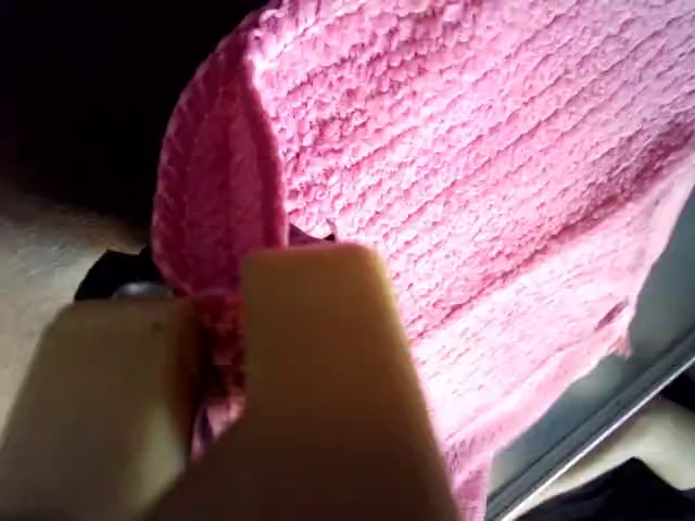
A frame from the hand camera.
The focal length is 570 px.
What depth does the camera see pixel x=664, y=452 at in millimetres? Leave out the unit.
776
